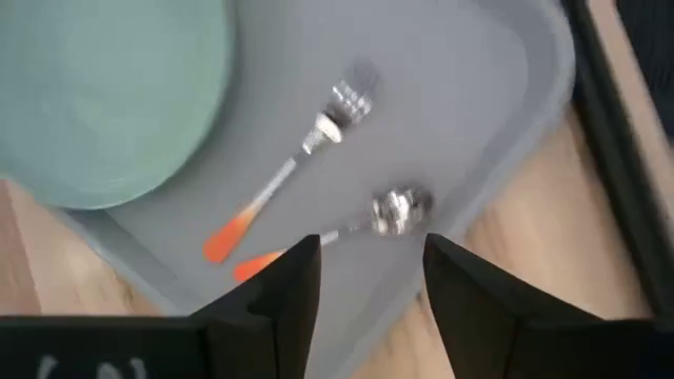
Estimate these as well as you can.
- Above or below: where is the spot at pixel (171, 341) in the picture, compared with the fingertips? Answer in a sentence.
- The spot at pixel (171, 341) appears below the fingertips in the picture.
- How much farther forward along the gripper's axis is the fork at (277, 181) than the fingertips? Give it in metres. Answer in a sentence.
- The forward distance from the fingertips along the tool axis to the fork at (277, 181) is 0.171 metres.
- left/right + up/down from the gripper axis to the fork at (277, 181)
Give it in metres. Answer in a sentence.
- In the tool frame, pointing the fingers straight at the fork at (277, 181) calls for a shift of 0.062 metres left and 0.037 metres down.
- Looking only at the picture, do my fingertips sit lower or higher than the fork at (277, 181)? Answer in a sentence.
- In the picture, the fingertips appear lower than the fork at (277, 181).
